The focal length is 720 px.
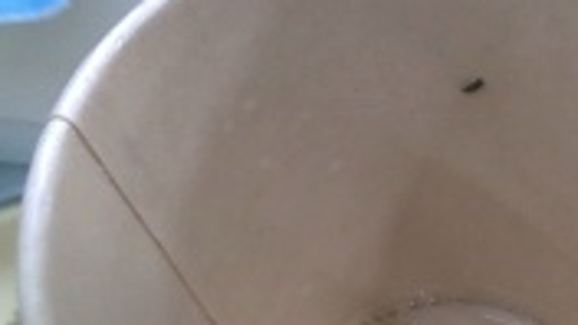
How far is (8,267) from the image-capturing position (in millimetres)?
195

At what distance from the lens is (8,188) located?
31.1 cm

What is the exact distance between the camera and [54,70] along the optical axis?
0.259 meters

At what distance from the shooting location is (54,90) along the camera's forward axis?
26.6cm

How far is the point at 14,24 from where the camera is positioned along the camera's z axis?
0.788ft

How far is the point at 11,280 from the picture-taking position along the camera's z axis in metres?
0.196

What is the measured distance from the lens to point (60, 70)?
0.849ft

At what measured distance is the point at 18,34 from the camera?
24.4 cm
